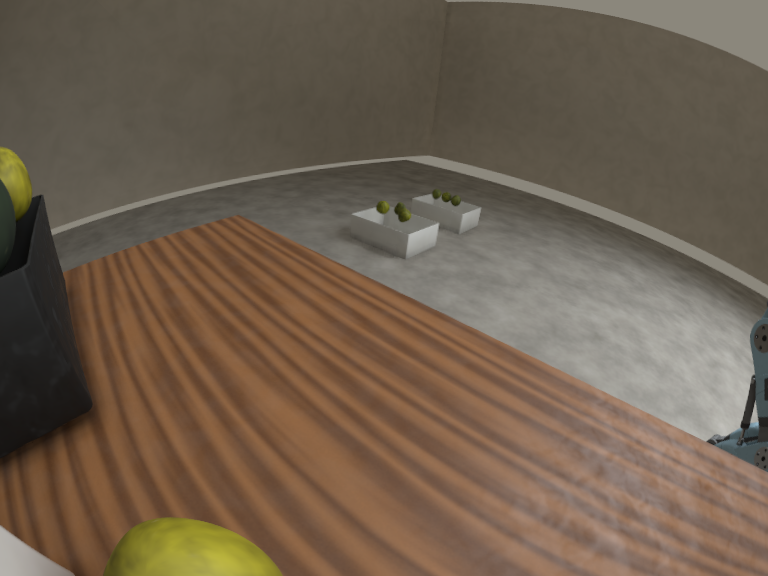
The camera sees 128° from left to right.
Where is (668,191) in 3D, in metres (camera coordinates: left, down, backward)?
(-6.003, -2.036, -5.271)

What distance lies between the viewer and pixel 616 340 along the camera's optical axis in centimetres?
200.0

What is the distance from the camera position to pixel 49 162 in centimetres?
244.5

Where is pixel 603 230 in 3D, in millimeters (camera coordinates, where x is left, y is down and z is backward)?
(-3430, -898, -4545)

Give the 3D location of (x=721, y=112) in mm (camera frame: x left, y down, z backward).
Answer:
(-6831, -3552, -3816)

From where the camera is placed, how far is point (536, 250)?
3299mm

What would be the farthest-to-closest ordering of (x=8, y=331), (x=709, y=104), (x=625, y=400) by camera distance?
(x=709, y=104), (x=625, y=400), (x=8, y=331)

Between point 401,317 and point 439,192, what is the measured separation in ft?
10.168

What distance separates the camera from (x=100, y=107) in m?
2.707

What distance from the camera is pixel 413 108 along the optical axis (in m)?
7.441

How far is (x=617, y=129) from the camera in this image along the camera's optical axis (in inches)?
218.62

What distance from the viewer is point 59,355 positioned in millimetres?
311

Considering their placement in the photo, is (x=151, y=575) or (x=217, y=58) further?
(x=217, y=58)

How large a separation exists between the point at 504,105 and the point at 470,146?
4.582 feet

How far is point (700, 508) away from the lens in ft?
0.994

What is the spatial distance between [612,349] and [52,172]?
18.911 feet

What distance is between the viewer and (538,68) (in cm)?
609.0

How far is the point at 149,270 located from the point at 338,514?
799 mm

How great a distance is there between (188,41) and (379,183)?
355.1cm

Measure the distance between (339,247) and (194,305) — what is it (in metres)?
2.179

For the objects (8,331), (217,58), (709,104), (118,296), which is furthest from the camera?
(709,104)

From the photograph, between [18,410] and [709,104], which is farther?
[709,104]

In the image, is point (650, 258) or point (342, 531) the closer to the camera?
point (342, 531)
